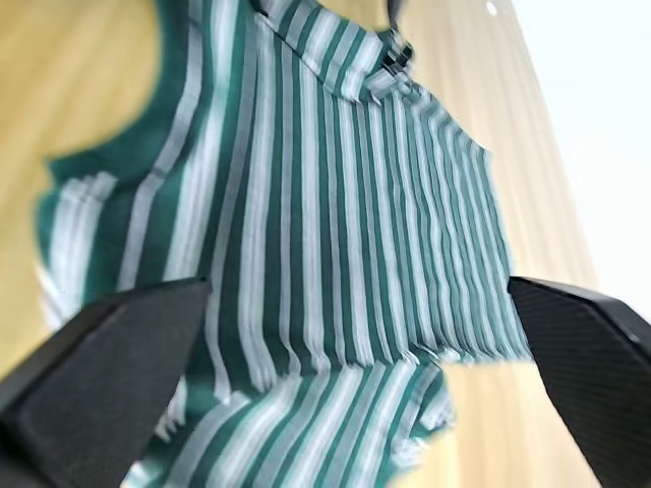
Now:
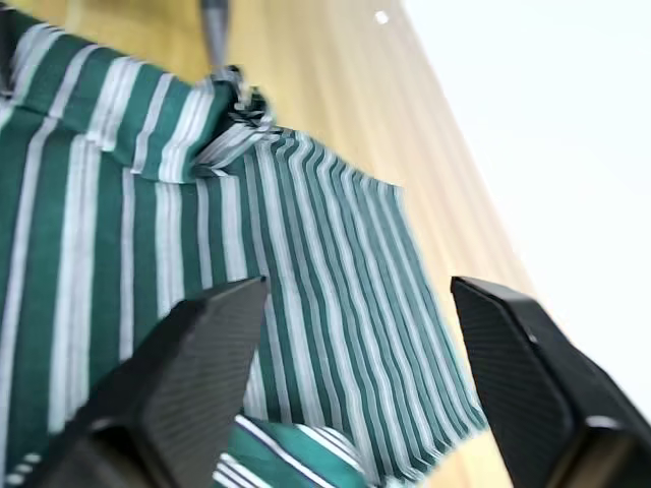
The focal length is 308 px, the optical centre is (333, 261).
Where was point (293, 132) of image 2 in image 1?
[418, 86]
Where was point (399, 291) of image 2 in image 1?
[479, 232]
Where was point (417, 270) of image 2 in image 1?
[495, 224]
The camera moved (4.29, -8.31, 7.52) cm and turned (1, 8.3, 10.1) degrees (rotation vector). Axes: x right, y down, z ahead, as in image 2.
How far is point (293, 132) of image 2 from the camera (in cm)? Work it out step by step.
Same point in image 1: (418, 86)
Lens distortion: small
With the camera's turn undone = (418, 86) rotated by (-1, -8.3, -10.1) degrees = (341, 89)
Parallax in x = 341 - 293 = 48 px
Pixels from centre = 341 - 333 = 8 px
Depth = (focal length * move right - pixels from centre * move ahead) / parallax = (308 * 4.29 - 8 * 7.52) / 48 = (1321.32 - 60.16) / 48 = 1261.16 / 48 = 26.3 cm
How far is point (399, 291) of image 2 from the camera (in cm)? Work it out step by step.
Same point in image 1: (479, 232)
Lens distortion: small
With the camera's turn undone = (479, 232) rotated by (-1, -8.3, -10.1) degrees = (421, 219)
Parallax in y = 219 - 291 = -72 px
Pixels from centre = 219 - 261 = -42 px
Depth = (focal length * move down - pixels from centre * move ahead) / parallax = (308 * (-8.31) - (-42) * 7.52) / (-72) = (-2559.48 - (-315.84)) / (-72) = -2243.64 / (-72) = 31.2 cm
